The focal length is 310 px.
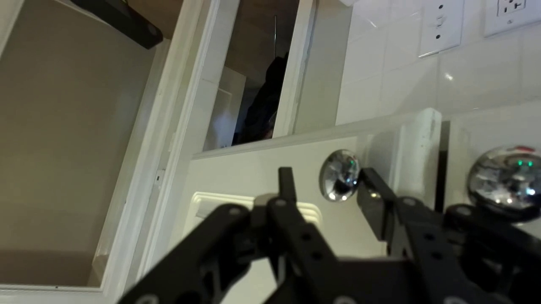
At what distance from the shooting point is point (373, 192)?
0.483ft

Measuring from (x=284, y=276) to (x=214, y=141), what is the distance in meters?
3.178

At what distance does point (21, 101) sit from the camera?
7.860ft

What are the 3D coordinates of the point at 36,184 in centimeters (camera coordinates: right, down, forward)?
(-184.1, 25.5, 242.8)

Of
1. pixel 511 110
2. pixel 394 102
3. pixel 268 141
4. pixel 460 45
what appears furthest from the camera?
pixel 394 102

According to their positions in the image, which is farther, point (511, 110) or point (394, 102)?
point (394, 102)

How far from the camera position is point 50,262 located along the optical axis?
245.1 centimetres

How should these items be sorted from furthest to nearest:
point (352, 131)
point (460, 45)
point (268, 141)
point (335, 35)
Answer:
point (335, 35)
point (460, 45)
point (268, 141)
point (352, 131)

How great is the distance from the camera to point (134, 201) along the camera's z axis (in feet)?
5.904

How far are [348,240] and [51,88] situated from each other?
3.034 meters

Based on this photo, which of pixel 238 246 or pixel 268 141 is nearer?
pixel 238 246

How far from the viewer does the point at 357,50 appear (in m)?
0.715

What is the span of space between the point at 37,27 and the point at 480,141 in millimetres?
3238

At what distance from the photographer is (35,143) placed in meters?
2.438

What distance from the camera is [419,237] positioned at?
96 millimetres

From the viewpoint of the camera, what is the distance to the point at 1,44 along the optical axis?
1517 millimetres

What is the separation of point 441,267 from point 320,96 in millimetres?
723

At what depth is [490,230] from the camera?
0.349 ft

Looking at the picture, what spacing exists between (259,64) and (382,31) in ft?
8.223

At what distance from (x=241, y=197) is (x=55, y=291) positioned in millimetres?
1733

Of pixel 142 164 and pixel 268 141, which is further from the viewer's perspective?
pixel 142 164

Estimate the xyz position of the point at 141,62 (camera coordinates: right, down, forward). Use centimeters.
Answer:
(-127.3, -88.4, 303.6)

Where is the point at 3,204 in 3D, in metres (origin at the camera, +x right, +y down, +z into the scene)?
(-1.988, 0.385, 2.299)
